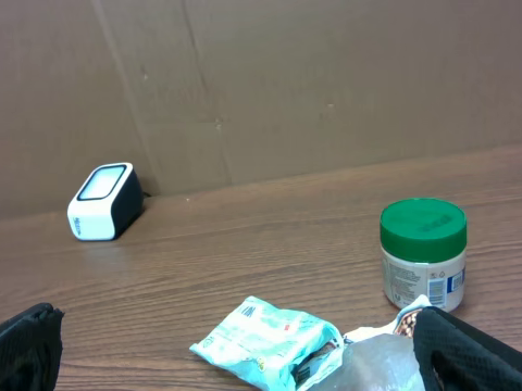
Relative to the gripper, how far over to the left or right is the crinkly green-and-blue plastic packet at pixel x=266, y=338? Roughly 1.6 cm to the right for the crinkly green-and-blue plastic packet at pixel x=266, y=338.
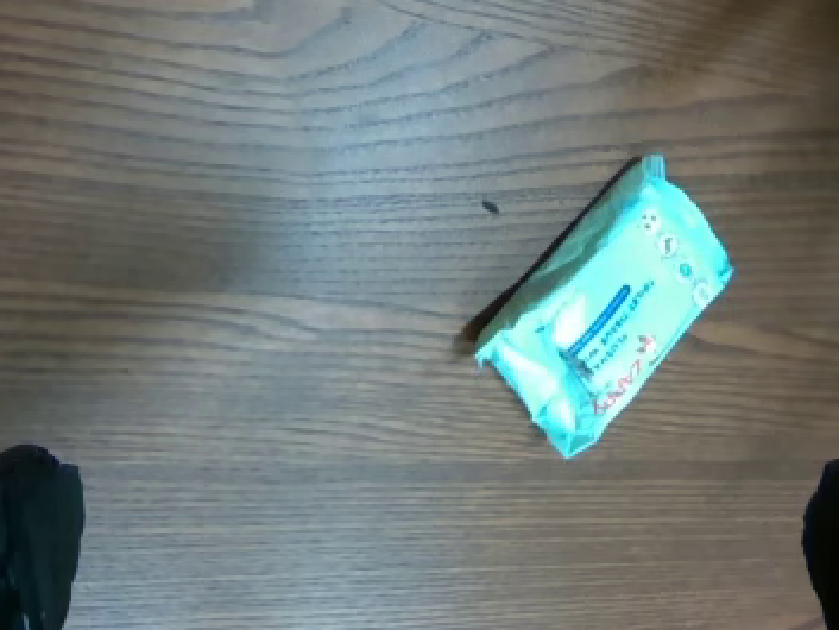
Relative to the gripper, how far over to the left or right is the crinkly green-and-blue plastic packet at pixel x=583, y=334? Roughly 6.5 cm to the right for the crinkly green-and-blue plastic packet at pixel x=583, y=334.
